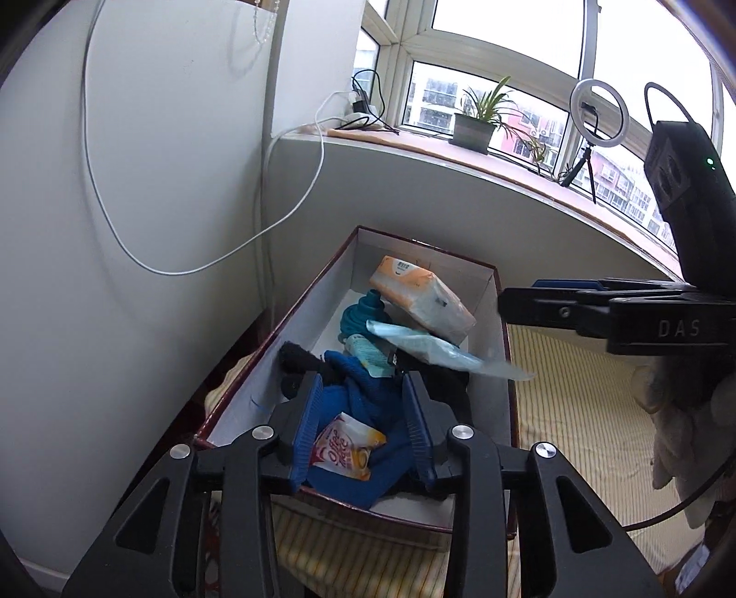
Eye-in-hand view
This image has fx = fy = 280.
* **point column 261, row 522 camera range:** 46 mm
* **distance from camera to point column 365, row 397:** 210 mm
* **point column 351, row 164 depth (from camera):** 332 mm
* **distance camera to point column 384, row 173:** 327 mm
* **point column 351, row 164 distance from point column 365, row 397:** 280 mm
